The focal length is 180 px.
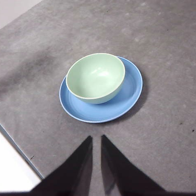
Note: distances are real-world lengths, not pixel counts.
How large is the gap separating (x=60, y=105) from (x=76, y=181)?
399 mm

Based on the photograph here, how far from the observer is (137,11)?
0.62 metres

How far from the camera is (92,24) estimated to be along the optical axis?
63.3cm

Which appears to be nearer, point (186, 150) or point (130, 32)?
point (186, 150)

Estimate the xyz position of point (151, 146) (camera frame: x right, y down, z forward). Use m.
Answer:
(0.102, 0.093, 0.353)

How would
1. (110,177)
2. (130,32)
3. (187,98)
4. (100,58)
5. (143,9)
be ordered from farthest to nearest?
(143,9) > (130,32) > (100,58) > (187,98) > (110,177)

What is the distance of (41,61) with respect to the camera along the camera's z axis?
0.58 metres

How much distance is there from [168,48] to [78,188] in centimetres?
48.7

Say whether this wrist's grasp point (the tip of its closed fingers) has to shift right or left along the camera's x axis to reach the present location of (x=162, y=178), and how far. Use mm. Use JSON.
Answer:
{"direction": "right", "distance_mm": 110}

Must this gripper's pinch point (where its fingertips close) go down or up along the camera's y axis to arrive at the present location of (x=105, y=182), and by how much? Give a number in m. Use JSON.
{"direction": "down", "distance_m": 0.019}

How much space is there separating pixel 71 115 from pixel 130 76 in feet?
0.56

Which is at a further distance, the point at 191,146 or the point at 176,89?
the point at 176,89

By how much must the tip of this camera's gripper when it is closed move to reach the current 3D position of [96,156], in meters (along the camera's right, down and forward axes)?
(-0.002, 0.086, 0.242)

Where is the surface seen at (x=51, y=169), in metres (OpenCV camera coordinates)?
(-0.094, 0.144, 0.370)

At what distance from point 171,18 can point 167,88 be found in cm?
26.8

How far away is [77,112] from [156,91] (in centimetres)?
18.6

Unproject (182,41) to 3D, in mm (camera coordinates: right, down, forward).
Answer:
(225, -149, 493)

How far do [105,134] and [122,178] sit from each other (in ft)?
1.04

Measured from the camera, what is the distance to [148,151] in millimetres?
350

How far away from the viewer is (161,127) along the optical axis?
370mm

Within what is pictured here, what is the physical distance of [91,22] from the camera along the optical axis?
25.24 inches

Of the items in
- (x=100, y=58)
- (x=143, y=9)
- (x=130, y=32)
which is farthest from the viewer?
(x=143, y=9)

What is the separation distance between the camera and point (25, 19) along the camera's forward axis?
75.3 cm

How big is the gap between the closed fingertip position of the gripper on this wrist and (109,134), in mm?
267

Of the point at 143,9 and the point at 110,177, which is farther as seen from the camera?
the point at 143,9

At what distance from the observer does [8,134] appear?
44.1 cm

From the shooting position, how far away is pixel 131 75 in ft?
1.47
